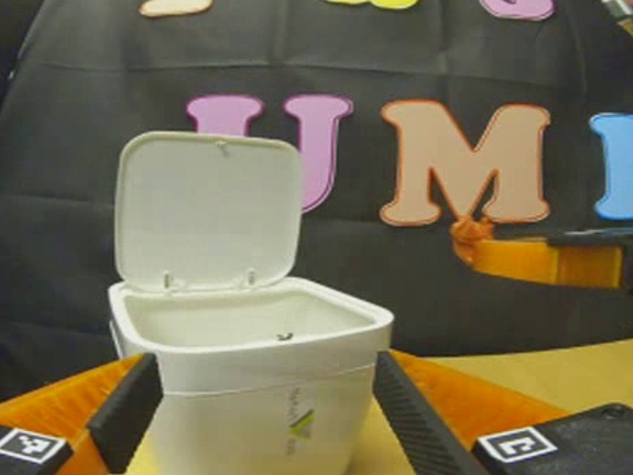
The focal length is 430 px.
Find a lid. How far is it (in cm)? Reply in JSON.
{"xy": [209, 188], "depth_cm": 42.7}
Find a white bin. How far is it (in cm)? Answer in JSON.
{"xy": [197, 311], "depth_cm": 42.0}
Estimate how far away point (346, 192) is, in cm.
79.0
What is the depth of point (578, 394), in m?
0.51
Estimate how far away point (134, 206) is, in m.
0.39
